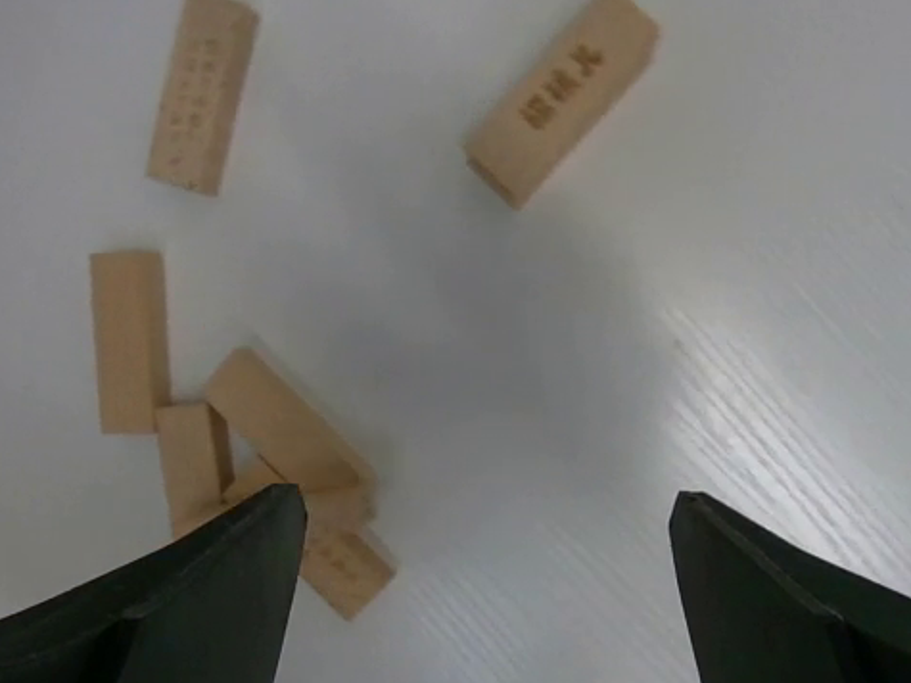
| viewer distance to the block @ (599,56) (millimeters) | 258 |
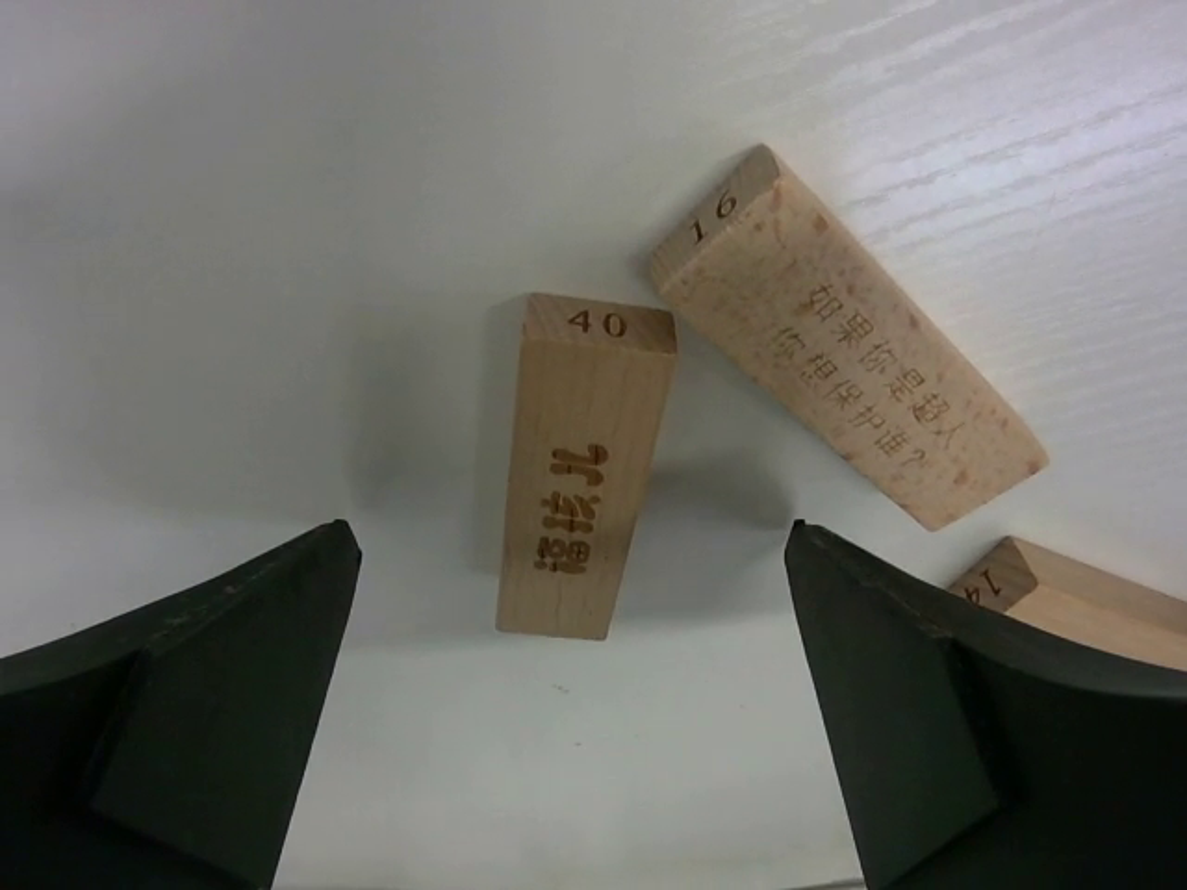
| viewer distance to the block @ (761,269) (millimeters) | 105 |
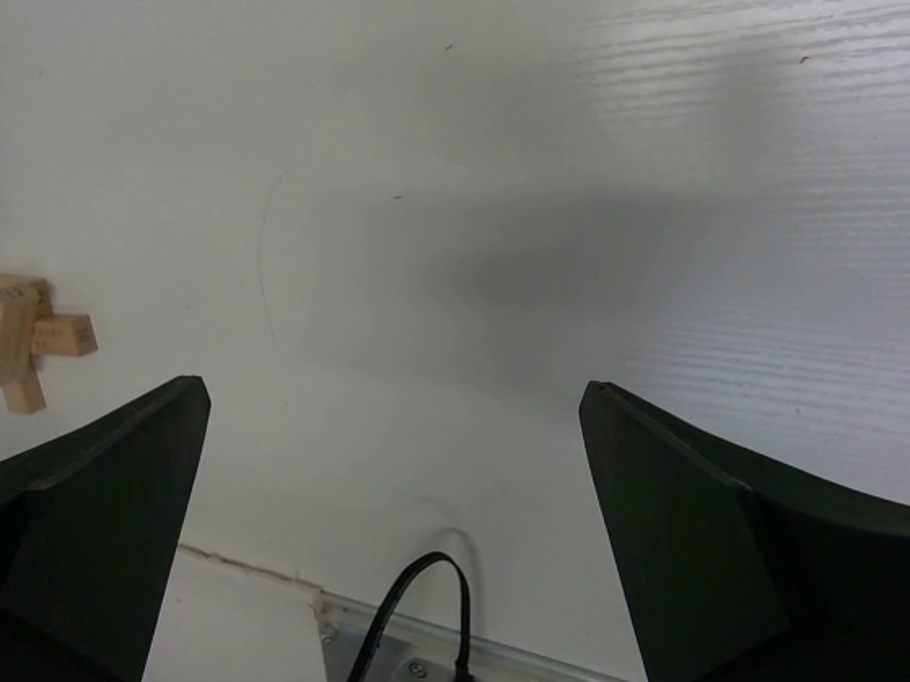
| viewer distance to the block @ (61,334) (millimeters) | 408 |
